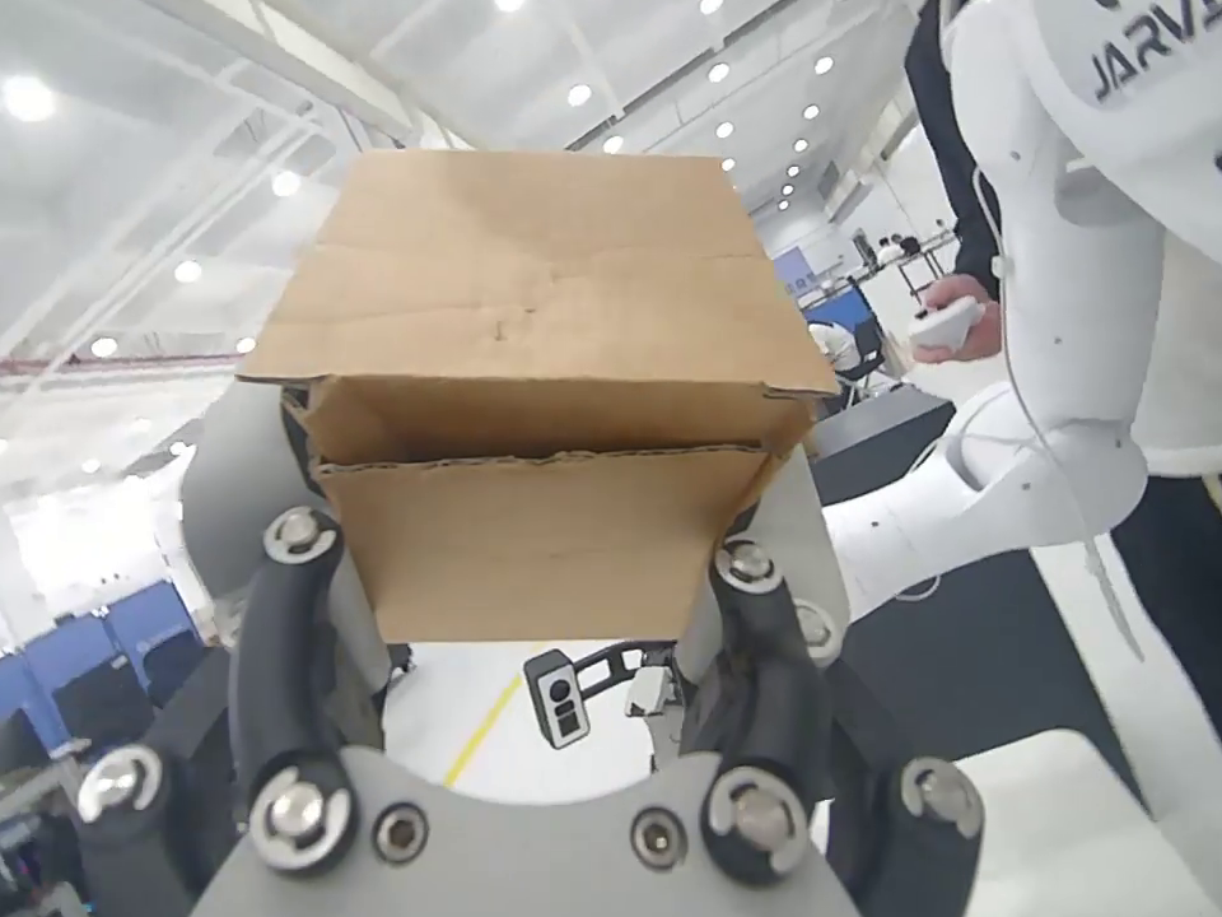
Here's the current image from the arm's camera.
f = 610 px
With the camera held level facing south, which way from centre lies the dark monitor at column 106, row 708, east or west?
east
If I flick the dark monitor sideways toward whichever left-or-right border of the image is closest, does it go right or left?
left
